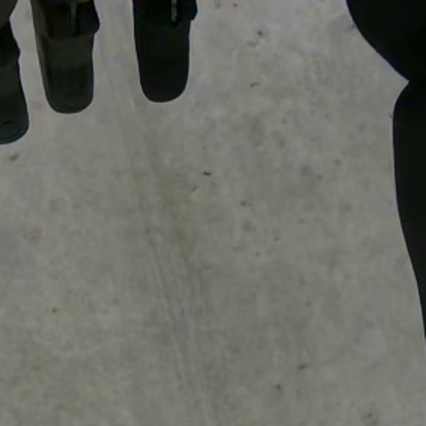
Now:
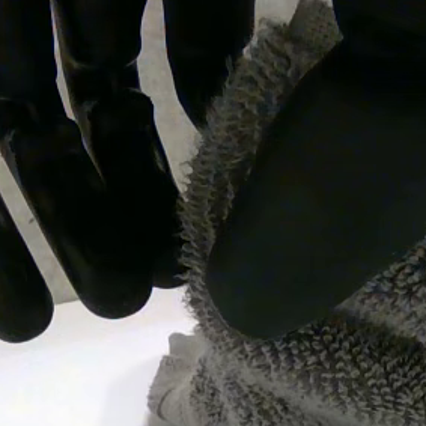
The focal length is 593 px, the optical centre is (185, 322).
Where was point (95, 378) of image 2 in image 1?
out of view
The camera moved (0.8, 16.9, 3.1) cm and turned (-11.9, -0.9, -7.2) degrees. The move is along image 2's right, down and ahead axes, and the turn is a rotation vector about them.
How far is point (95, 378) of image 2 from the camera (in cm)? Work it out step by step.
Same point in image 1: out of view, so can't triangulate
Depth by eye ≈ 44.3 cm
